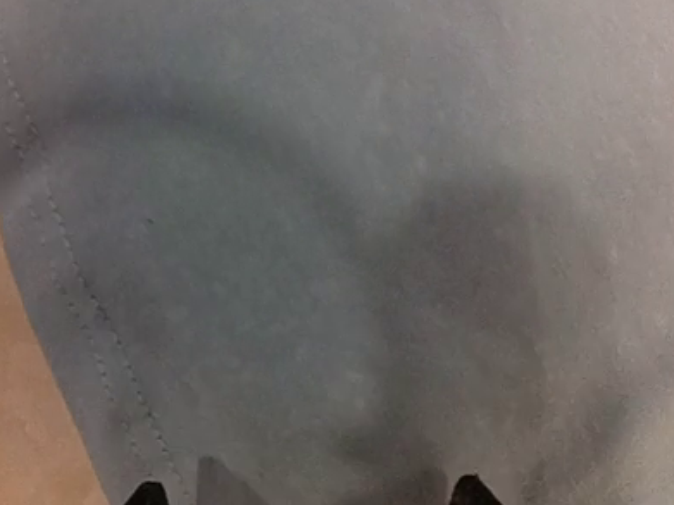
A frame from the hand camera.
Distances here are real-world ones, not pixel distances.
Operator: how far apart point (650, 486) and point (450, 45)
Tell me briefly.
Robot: Around 89 mm.
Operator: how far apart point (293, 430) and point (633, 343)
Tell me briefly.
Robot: Around 62 mm.
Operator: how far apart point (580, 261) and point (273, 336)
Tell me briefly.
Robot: Around 54 mm.
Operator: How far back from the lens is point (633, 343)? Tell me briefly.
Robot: 97 mm from the camera.
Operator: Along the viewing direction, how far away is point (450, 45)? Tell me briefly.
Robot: About 96 mm from the camera.
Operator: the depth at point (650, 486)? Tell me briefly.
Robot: Somewhere near 99 mm.
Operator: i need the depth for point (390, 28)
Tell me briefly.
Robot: That's 97 mm.
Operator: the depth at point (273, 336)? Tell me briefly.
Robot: Depth: 106 mm.
